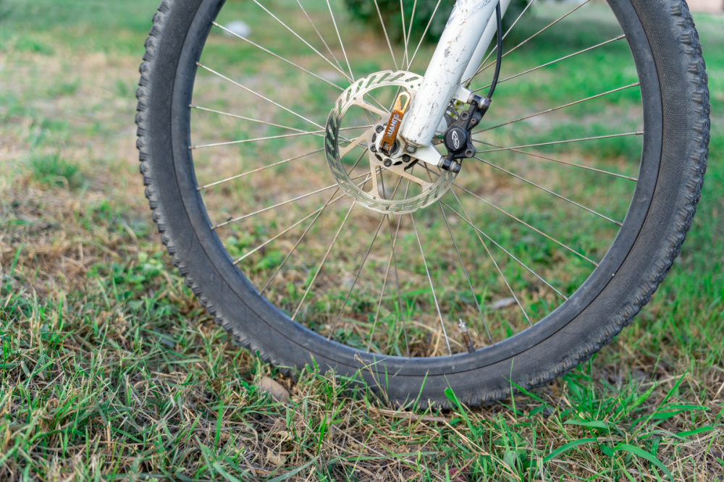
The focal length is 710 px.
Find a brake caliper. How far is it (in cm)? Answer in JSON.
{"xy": [462, 132], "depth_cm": 75.8}
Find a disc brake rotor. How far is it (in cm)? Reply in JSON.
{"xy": [373, 150], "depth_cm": 79.0}
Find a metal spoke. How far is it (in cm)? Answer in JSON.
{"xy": [386, 273], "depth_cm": 85.7}
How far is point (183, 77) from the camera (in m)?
0.805
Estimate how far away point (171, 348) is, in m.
0.879
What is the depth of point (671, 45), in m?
0.710
